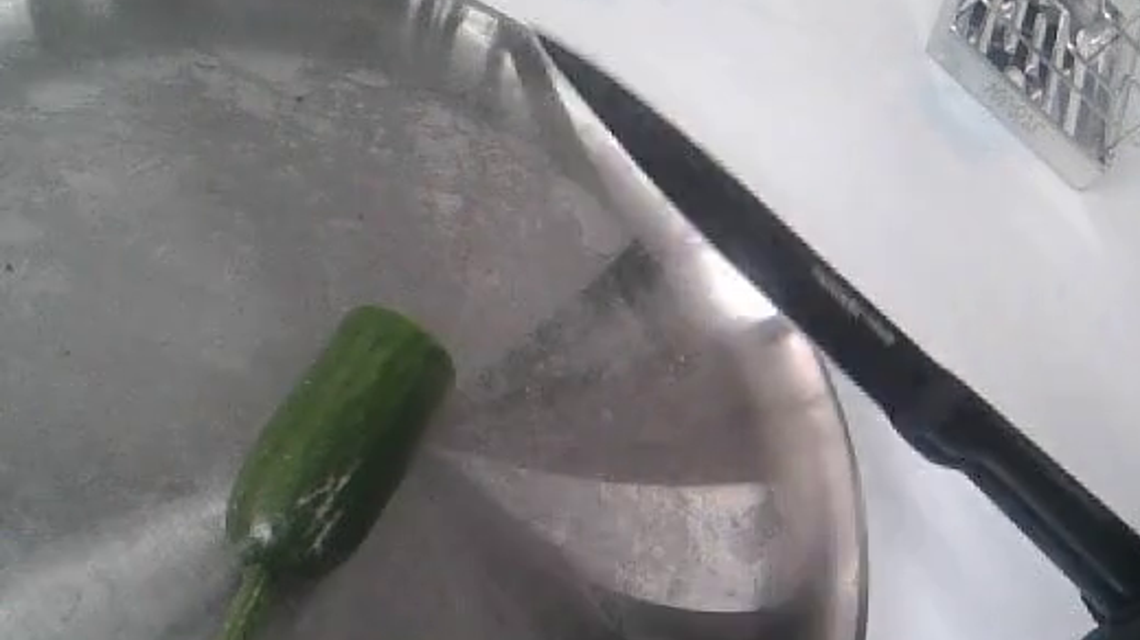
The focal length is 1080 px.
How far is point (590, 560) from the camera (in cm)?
26.5
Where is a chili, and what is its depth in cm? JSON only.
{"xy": [321, 465], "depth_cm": 20.8}
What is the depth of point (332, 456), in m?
0.210
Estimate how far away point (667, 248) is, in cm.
31.8
